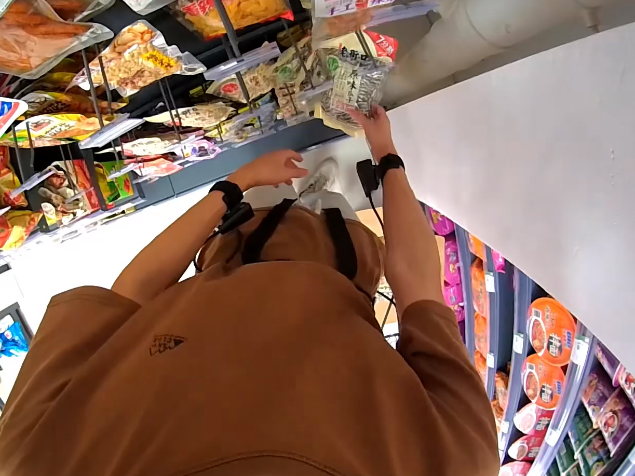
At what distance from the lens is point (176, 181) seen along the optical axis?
1283 mm

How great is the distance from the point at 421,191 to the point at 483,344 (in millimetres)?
713

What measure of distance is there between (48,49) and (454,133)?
0.577 meters

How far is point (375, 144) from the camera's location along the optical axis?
616mm

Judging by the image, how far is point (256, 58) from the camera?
280 mm

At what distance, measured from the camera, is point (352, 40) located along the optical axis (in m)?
0.577

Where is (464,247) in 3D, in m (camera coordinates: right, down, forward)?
(0.555, 0.040, 1.113)

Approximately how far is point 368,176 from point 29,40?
1.884 feet

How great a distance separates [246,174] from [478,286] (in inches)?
36.61

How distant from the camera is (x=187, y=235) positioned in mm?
424

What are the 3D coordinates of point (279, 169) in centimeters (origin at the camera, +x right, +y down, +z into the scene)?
(-6.6, -12.1, 55.9)

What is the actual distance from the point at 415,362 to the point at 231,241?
361 mm

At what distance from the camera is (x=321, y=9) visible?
358 millimetres

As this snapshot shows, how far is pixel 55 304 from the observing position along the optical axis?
0.272m

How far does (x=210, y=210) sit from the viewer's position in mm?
454

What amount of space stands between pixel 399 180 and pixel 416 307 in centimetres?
26.0

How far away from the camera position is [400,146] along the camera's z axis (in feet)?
2.609

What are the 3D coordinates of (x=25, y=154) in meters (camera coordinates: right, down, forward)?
(-0.716, -0.207, 0.533)
